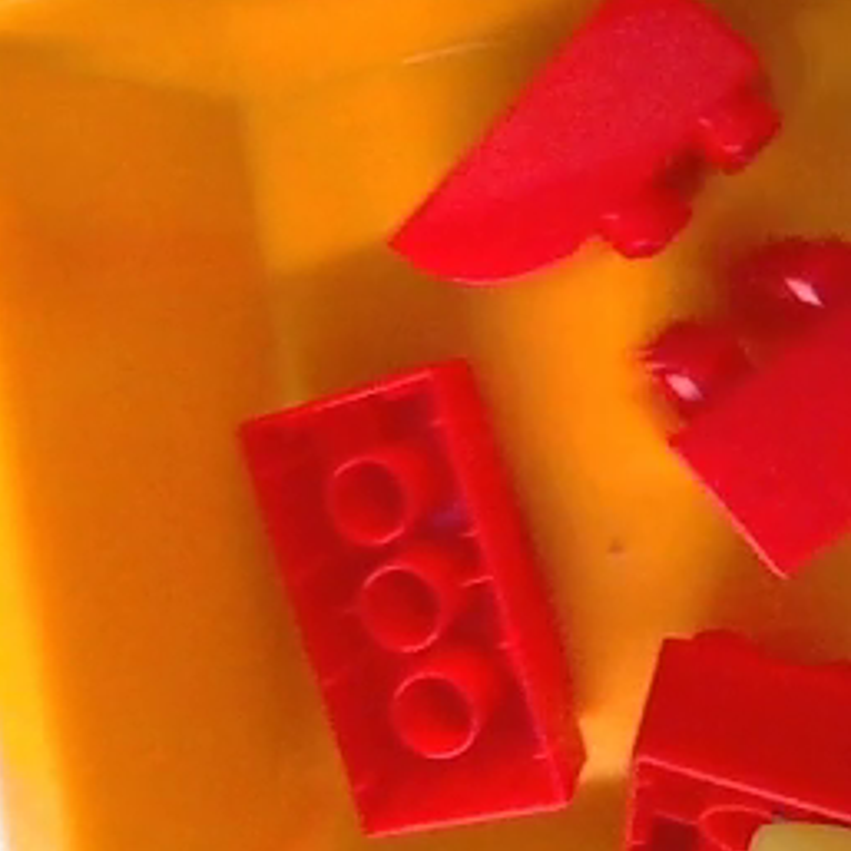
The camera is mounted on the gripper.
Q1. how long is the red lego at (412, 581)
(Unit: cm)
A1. 6.4 cm.

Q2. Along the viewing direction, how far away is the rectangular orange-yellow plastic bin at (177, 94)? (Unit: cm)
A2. 18.7 cm.

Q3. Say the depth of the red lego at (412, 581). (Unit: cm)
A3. 18.7 cm.

